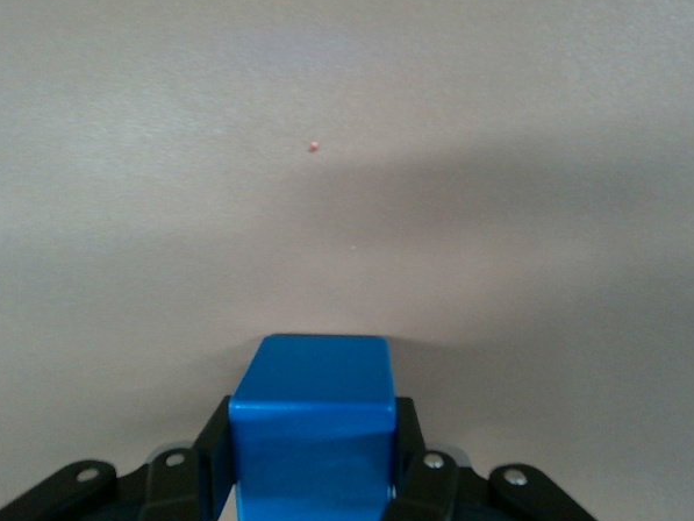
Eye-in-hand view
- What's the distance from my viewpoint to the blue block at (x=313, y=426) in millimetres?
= 134
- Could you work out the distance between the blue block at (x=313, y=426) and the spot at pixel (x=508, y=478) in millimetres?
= 56
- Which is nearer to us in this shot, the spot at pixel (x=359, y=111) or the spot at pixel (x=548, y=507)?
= spot at pixel (x=548, y=507)
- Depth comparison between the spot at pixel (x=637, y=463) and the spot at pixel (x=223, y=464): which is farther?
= spot at pixel (x=637, y=463)
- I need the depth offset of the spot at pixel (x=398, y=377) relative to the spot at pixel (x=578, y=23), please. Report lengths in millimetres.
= 33
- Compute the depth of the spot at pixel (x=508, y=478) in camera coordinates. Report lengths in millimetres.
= 105
